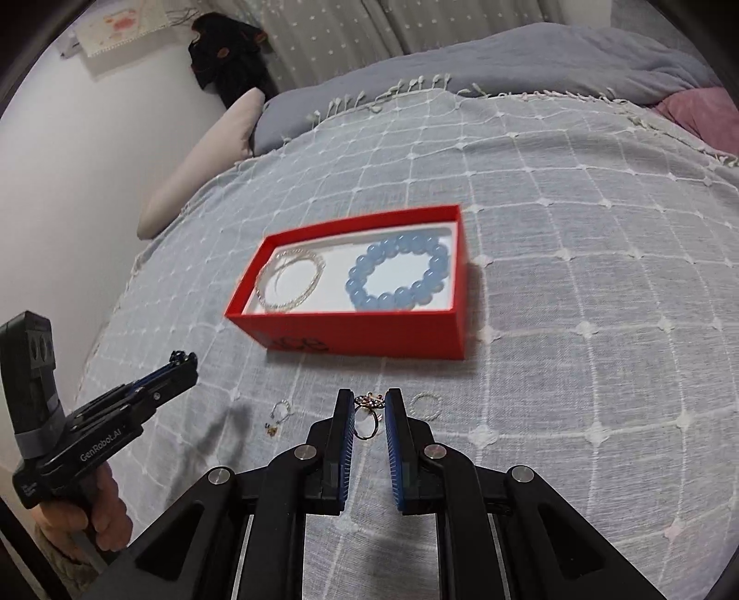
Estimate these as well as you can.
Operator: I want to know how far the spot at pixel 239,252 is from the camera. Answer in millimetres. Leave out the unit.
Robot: 382
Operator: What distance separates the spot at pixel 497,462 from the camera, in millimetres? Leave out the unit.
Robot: 135
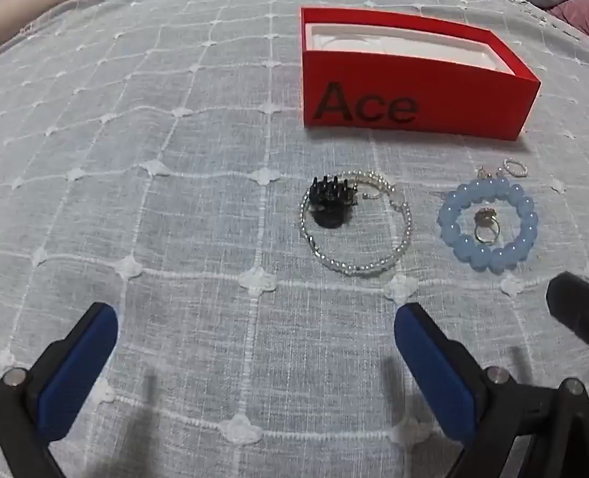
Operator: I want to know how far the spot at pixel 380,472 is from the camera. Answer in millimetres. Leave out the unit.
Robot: 101
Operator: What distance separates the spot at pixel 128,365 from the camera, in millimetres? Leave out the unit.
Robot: 137
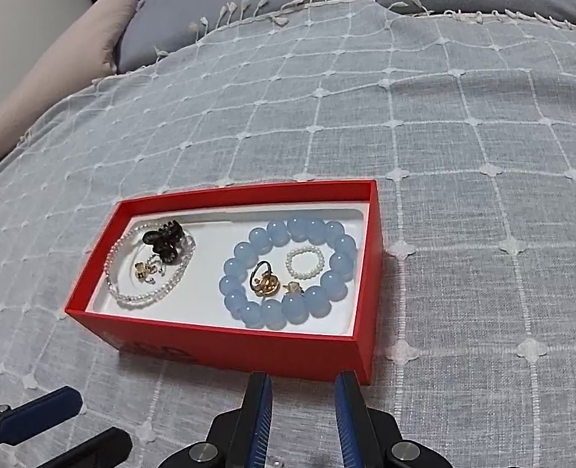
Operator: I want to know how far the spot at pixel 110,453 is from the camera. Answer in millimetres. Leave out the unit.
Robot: 129
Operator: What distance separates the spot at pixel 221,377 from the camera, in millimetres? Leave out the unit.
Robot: 199
